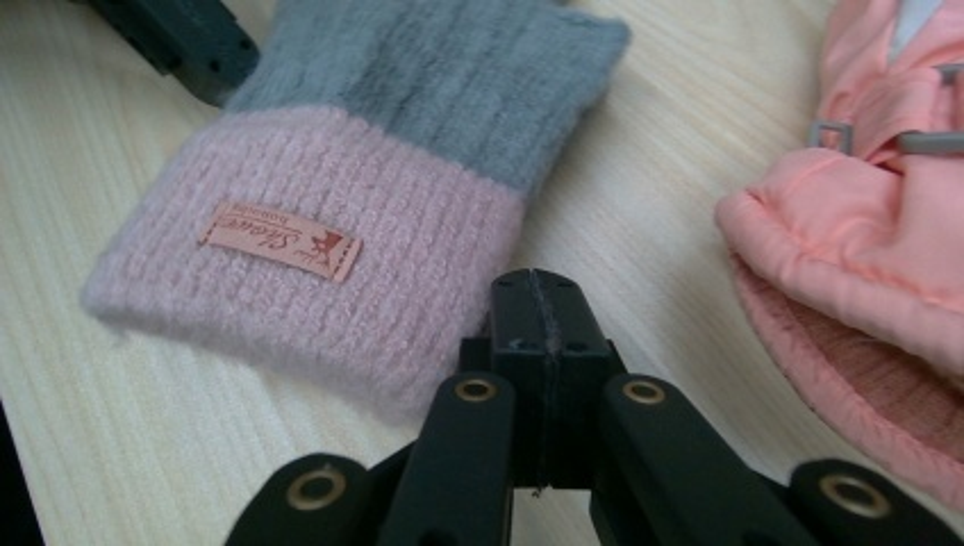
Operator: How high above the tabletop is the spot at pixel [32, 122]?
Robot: around 0.000 m
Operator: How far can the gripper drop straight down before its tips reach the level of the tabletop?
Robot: around 0.017 m
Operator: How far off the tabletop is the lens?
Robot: around 0.124 m
